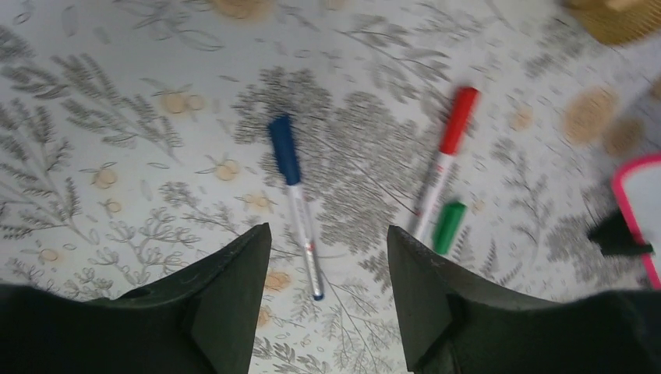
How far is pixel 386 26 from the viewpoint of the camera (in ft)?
0.600

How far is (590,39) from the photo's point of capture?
8.12 inches

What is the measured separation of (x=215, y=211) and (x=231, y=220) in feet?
0.039

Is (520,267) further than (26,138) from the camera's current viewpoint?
Yes

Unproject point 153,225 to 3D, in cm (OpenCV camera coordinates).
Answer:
(-11.4, 2.2, 21.2)

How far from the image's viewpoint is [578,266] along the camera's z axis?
0.980ft

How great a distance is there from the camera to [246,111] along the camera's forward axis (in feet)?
0.627

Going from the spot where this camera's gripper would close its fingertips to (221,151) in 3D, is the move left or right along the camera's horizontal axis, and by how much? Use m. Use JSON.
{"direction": "left", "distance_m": 0.063}

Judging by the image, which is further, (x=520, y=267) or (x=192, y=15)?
(x=520, y=267)

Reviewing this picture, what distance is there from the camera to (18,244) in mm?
203

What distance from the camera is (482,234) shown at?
0.860 ft

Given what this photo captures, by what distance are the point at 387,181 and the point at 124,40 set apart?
0.554 ft

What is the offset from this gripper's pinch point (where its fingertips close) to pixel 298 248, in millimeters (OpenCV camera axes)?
(-22, 22, 89)

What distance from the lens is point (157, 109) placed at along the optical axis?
0.182 metres

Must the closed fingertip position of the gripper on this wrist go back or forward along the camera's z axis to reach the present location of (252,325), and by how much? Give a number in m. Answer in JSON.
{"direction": "back", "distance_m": 0.030}

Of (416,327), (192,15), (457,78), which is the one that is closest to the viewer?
(416,327)

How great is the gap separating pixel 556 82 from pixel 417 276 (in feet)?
0.639

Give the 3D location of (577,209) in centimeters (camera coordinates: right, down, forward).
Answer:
(19.9, 1.6, 26.8)

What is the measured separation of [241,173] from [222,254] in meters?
0.108

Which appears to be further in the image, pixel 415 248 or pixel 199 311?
pixel 415 248

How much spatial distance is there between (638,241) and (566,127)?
112mm

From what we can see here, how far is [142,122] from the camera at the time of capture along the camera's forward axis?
0.604 ft

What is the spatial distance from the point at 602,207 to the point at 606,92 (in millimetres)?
100

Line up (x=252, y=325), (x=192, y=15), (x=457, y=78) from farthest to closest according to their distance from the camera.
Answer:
(x=457, y=78), (x=192, y=15), (x=252, y=325)

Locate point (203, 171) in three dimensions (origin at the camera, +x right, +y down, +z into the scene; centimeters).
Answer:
(-7.8, -1.2, 20.2)

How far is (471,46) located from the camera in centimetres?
19.6

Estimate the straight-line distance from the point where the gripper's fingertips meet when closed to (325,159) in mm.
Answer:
73
